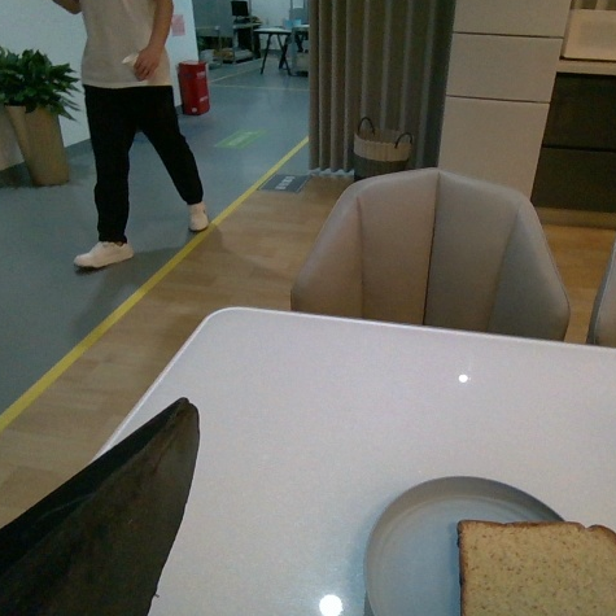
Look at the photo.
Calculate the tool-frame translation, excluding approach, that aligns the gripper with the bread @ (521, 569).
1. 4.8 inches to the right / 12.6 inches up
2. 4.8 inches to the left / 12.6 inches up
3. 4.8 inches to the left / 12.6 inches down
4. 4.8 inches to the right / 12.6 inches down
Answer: 4.
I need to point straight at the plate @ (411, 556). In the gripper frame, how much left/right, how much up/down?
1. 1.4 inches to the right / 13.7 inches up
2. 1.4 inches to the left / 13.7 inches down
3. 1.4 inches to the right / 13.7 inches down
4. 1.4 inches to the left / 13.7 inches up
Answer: 3.
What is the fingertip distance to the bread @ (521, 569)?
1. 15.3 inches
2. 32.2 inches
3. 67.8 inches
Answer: 1.
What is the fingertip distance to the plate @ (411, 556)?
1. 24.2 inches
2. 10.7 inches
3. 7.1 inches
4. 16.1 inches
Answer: 4.
